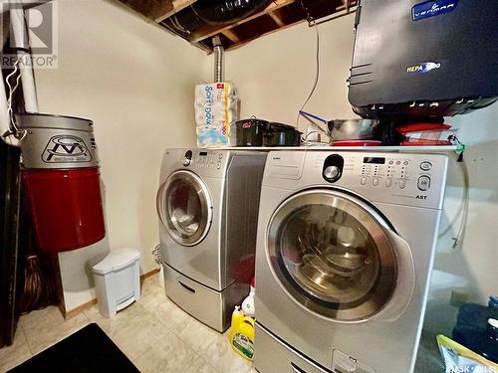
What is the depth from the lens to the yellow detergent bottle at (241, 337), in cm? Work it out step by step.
Edges: (240, 307), (237, 353)
Physical size across the view ≈ 26.6 cm
Size in pixels = √((240 - 237)² + (353 - 307)²) = 46 px
Focal length ≈ 200 px
Distance from the camera = focal length · physical size / size in pixels = 200 · 26.6 / 46 = 115.7 cm
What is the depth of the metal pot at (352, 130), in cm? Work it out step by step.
Edges: (327, 130), (376, 128)
Physical size across the view ≈ 26.0 cm
Size in pixels = √((376 - 327)² + (130 - 128)²) = 49 px
Distance from the camera = focal length · physical size / size in pixels = 200 · 26.0 / 49 = 106.1 cm
